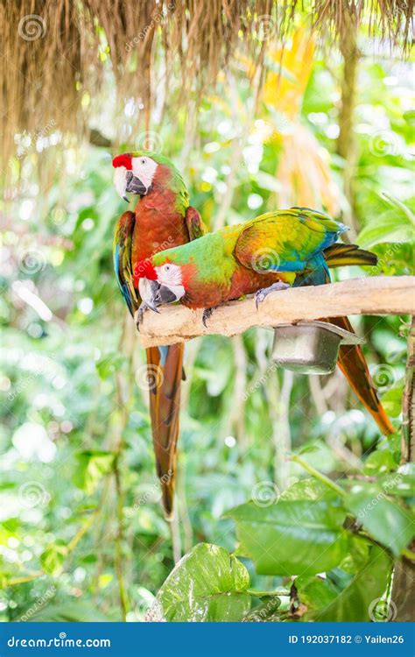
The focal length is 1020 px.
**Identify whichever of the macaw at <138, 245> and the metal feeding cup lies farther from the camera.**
the macaw

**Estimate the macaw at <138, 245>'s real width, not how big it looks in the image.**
approximately 0.7 feet

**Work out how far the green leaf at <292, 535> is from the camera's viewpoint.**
approximately 6.7 feet

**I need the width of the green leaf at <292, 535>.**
approximately 0.5 feet

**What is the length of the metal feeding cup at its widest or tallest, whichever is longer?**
approximately 0.6 feet

